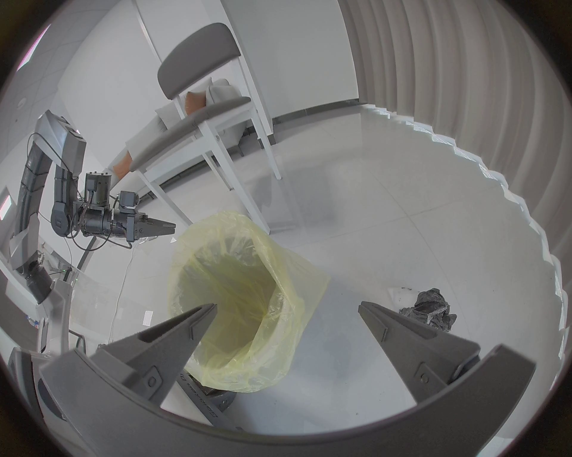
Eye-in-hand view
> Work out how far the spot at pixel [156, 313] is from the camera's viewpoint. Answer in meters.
0.495 m
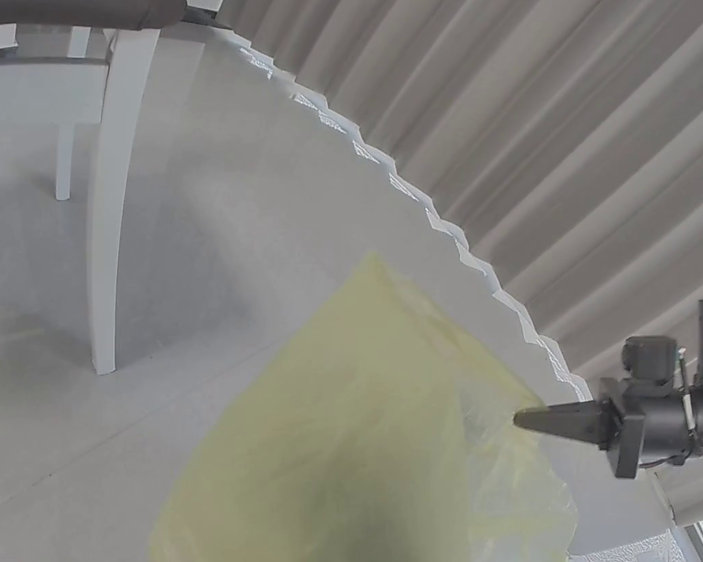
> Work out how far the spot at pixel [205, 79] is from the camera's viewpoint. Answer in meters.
1.207 m
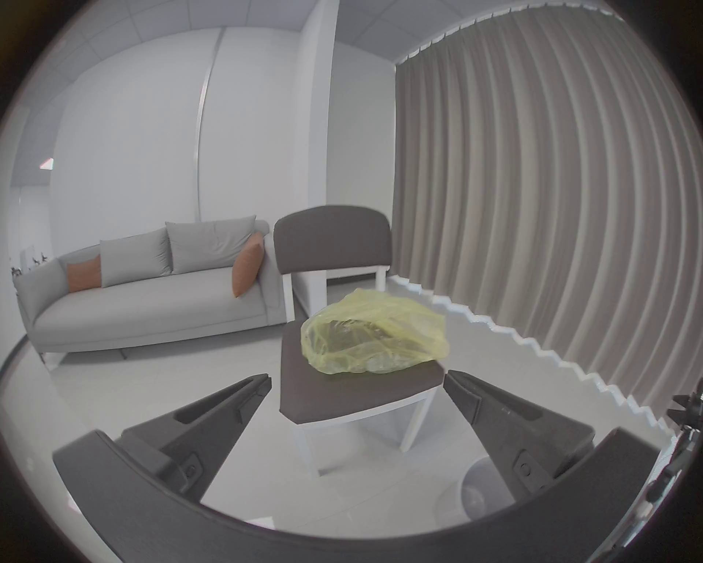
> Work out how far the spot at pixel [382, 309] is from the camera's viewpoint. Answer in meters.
0.391 m
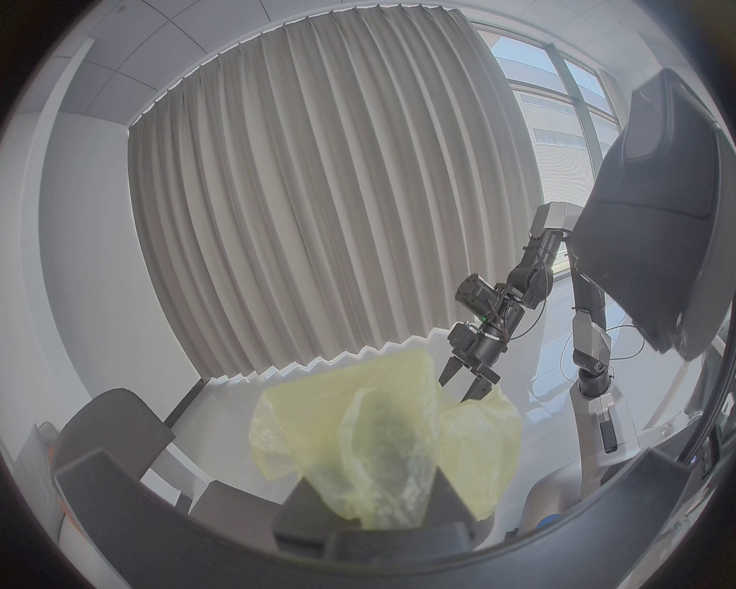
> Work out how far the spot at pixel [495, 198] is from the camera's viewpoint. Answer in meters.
1.223 m
